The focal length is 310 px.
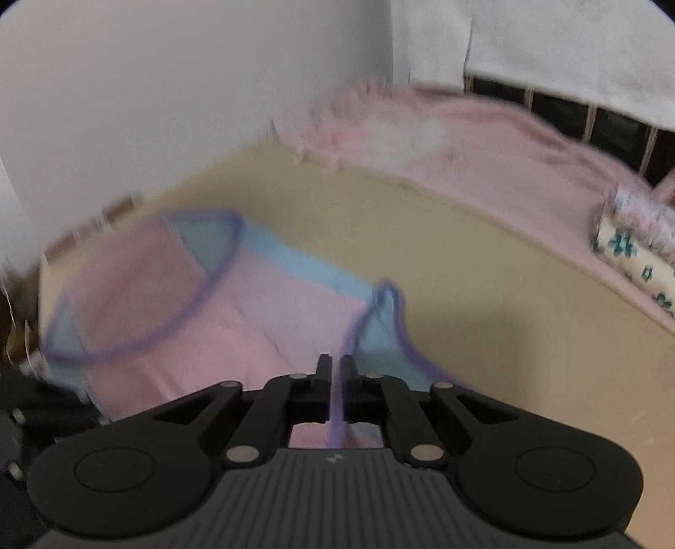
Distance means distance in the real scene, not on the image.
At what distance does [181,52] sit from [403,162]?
40.8 cm

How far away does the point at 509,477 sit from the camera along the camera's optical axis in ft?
0.15

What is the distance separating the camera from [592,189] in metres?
0.35

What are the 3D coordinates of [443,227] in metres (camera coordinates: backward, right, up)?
(-0.328, 0.116, 0.065)

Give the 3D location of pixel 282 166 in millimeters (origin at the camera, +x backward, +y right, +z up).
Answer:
(-470, -87, 191)

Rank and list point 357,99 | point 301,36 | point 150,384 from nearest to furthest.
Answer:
point 150,384 < point 301,36 < point 357,99

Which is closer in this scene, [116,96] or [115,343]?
[115,343]

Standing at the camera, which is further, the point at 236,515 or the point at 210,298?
the point at 210,298

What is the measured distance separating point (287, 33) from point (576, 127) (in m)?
0.59

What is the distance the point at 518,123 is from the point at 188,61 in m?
0.58

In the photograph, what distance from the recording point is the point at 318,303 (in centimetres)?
26.7

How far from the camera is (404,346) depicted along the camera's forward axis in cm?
22.8

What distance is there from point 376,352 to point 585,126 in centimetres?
58.0

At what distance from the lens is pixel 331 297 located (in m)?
0.27

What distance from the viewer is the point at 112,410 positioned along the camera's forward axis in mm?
198

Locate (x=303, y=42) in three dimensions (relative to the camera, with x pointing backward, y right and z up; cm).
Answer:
(-50.1, -6.9, 50.0)

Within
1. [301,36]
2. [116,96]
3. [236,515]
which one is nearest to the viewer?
[236,515]

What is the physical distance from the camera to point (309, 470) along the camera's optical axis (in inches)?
2.07

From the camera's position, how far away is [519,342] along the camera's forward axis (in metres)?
0.22

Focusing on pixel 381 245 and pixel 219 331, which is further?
pixel 381 245

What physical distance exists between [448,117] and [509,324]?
0.42 metres

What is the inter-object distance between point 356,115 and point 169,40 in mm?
381

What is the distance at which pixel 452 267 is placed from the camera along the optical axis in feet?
0.94
